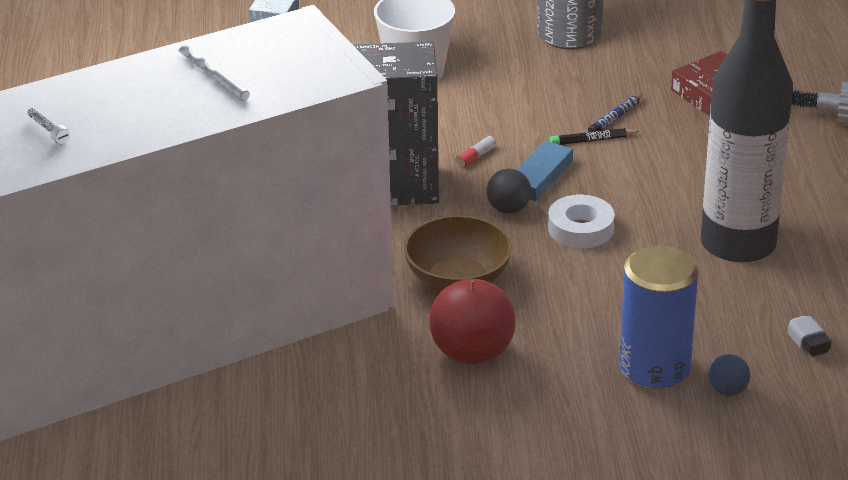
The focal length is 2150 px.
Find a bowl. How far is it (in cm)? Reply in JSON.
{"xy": [457, 250], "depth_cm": 213.6}
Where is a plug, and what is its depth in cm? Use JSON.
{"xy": [809, 335], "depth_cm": 200.7}
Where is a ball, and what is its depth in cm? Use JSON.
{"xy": [508, 190], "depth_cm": 216.9}
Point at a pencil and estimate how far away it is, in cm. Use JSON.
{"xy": [591, 136], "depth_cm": 229.8}
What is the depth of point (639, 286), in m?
1.908
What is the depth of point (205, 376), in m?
1.998
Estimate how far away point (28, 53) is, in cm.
246.5
